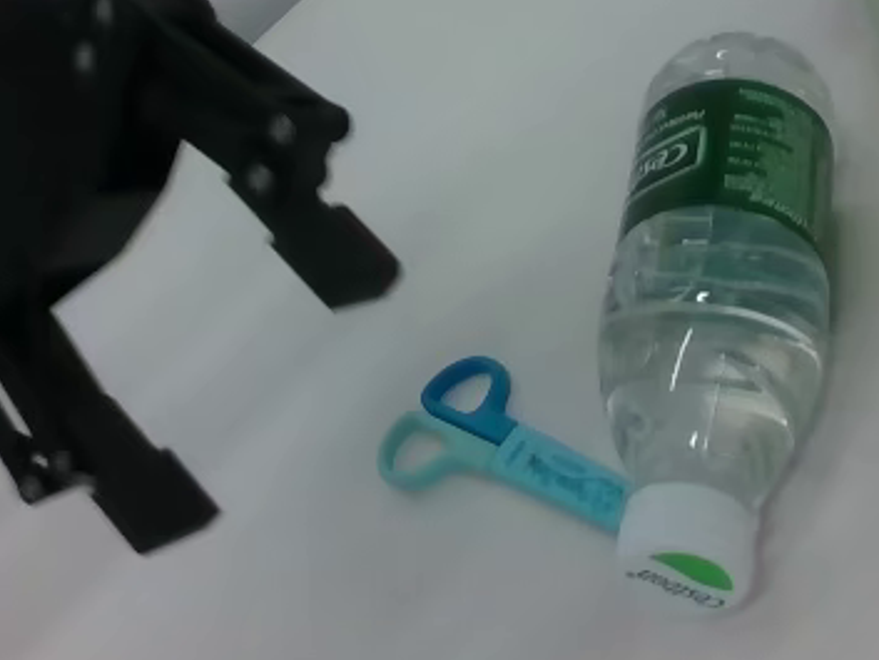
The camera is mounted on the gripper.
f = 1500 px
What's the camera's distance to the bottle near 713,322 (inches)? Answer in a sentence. From the viewpoint of this photo, the bottle near 713,322 is 14.8 inches away.
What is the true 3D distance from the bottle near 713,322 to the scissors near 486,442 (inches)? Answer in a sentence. The actual distance between the bottle near 713,322 and the scissors near 486,442 is close to 4.6 inches.
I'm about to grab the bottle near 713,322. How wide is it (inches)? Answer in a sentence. A gripper closing on the bottle near 713,322 needs an opening of about 2.3 inches.
